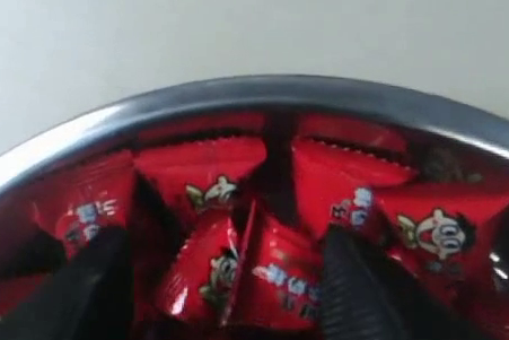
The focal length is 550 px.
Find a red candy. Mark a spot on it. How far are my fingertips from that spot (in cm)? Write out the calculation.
Where the fingertips would meet: at (228, 264), depth ≈ 12.0 cm
Red candy: at (196, 176), depth ≈ 13.0 cm
Ahead = object depth − fingertip depth = 13.0 − 12.0 = 1.0 cm
Right of the fingertips ≈ -0.8 cm
Down from the fingertips ≈ -1.8 cm
Distance = √(ahead² + right² + down²) = √(1.0² + (-0.8)² + (-1.8)²) = 2.2 cm
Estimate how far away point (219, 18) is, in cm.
16.7
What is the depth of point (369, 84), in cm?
12.1
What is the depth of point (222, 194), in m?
0.130
